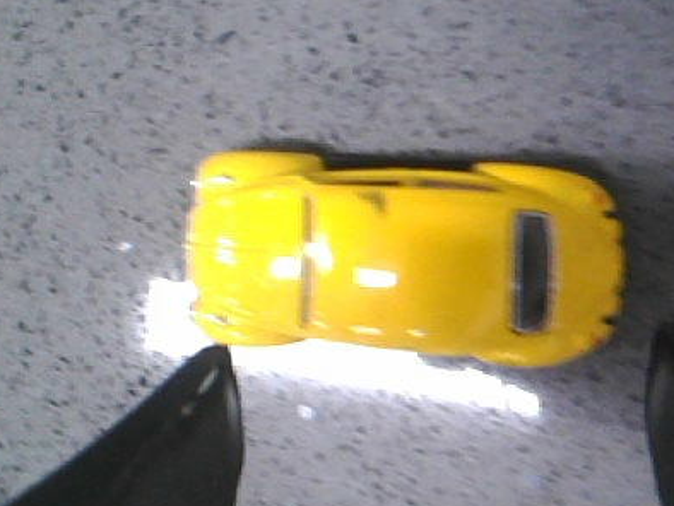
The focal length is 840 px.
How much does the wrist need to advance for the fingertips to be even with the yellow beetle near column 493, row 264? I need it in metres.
Estimated 0.06 metres.

